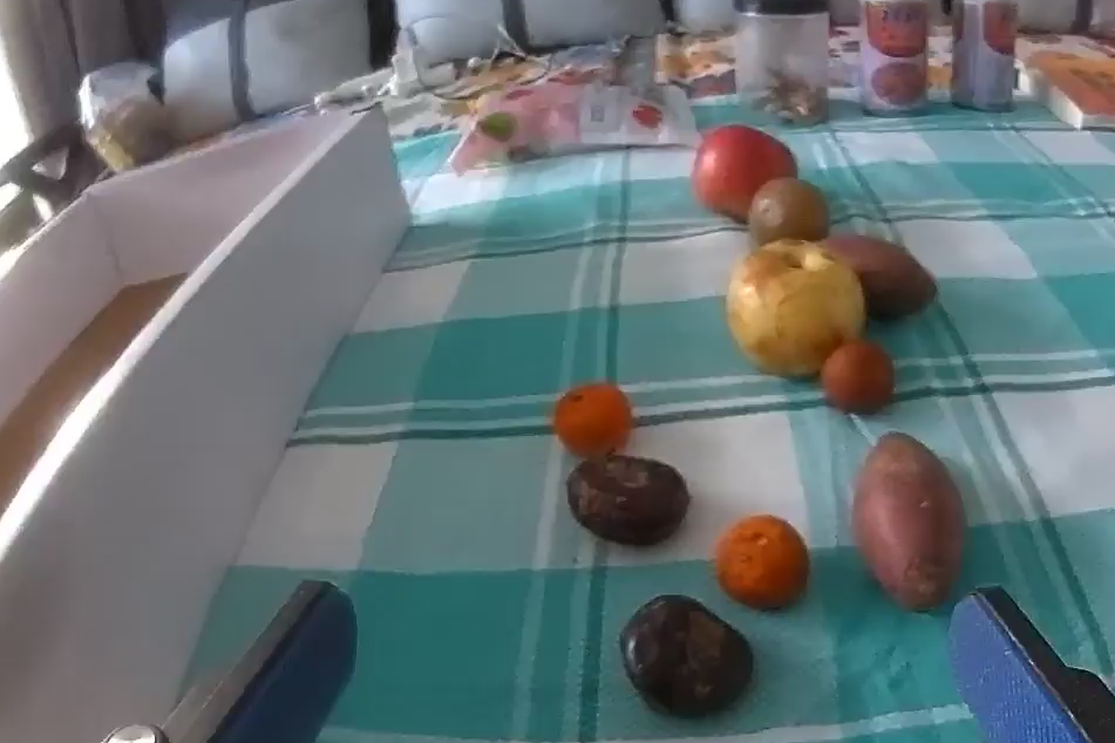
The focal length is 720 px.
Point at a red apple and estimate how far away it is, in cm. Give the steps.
Position in the image: (738, 159)
Endpoints: (700, 202), (772, 136)
Span in the image = sqrt((772 - 700)**2 + (202 - 136)**2) = 98 px
Real span ~ 6.2 cm
Distance = focal length * real span / span in the image = 720 * 6.2 / 98 = 45.6 cm
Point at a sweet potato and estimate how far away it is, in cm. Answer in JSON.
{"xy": [906, 504], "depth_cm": 22.4}
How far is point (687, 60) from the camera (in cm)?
113.2
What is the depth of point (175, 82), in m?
1.30
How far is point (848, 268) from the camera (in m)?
0.32
